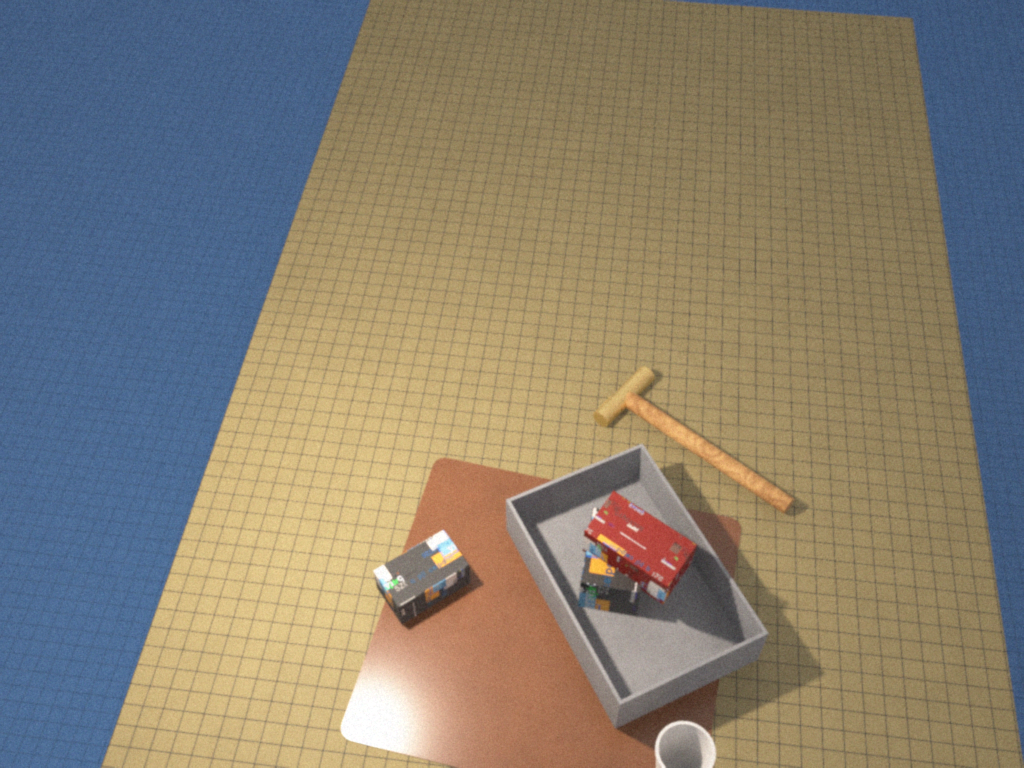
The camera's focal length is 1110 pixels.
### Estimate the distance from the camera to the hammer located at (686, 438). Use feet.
5.1 feet

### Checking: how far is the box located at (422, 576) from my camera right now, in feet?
4.6 feet

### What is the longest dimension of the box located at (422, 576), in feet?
0.4 feet

